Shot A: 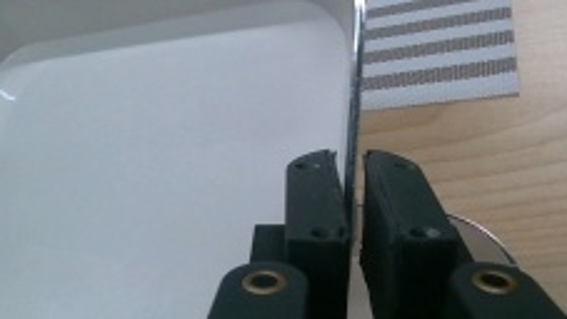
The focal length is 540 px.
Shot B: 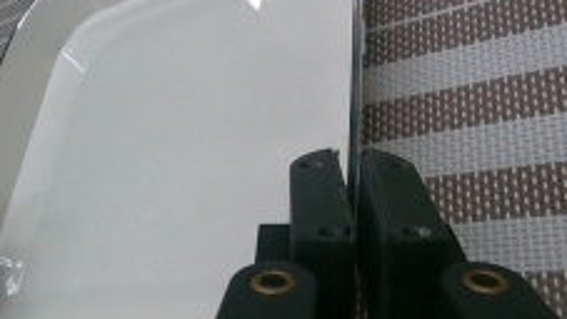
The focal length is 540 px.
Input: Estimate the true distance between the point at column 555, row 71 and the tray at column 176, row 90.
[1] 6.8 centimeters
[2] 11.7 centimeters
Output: [2] 11.7 centimeters
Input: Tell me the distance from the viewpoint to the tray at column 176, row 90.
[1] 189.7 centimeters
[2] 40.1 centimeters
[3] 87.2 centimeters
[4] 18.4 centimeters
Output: [4] 18.4 centimeters
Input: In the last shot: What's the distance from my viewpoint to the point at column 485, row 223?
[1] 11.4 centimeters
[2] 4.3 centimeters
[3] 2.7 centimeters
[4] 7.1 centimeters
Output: [1] 11.4 centimeters
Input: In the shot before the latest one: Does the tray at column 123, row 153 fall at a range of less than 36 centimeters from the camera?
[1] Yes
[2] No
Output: [1] Yes
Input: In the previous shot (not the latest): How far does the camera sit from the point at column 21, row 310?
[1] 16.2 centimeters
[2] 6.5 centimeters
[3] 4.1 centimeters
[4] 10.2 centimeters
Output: [1] 16.2 centimeters
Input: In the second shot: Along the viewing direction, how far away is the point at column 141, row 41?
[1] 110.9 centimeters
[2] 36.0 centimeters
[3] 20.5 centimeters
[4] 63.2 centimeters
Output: [3] 20.5 centimeters
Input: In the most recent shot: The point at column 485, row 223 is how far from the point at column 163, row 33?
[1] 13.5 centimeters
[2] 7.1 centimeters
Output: [1] 13.5 centimeters
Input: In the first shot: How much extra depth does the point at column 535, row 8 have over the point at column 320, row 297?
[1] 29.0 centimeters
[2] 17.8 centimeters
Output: [2] 17.8 centimeters
